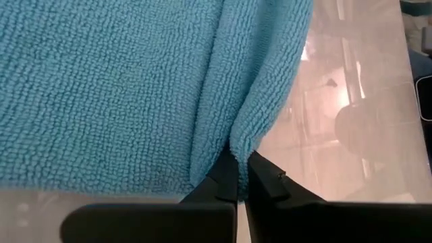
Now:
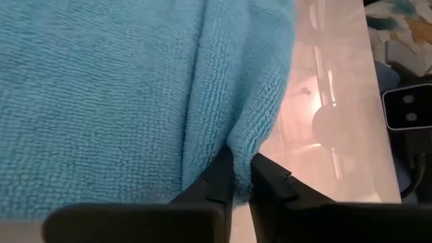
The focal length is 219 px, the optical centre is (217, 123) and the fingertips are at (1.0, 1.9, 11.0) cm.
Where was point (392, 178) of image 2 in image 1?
[427, 175]
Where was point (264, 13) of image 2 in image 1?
out of view
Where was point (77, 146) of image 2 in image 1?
[92, 124]
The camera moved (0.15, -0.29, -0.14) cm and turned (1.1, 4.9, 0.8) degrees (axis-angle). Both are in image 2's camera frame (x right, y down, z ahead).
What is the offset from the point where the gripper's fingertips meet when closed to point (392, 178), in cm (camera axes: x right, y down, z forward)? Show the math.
Match in image 1: (427, 175)
Lens distortion: small
Corrected for the turn = (427, 175) rotated by (-1.1, -4.9, -0.8) degrees = (395, 173)
Parallax in y = 173 − 178 = -5 px, too small to triangulate
Depth by eye ≈ 23.0 cm
Right of the camera ≈ 18.6 cm
Down from the camera ≈ 5.8 cm
Offset = (right, down, depth) − fingertips = (18.6, 5.8, 23.0) − (1.0, 1.9, 11.0) = (17.6, 3.9, 12.0) cm
Between the fingers? no
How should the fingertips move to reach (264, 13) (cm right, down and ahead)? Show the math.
Match in image 1: out of view, so can't triangulate
Depth by eye ≈ 14.7 cm
Right of the camera = (x − centre x) × depth ÷ focal length = (264 − 217) × 14.7 ÷ 219 = 3.2 cm
Down from the camera = (y − centre y) × depth ÷ focal length = (13 − 123) × 14.7 ÷ 219 = -7.4 cm
Offset = (right, down, depth) − fingertips = (3.2, -7.4, 14.7) − (1.0, 1.9, 11.0) = (2.2, -9.3, 3.7) cm
Between the fingers? no
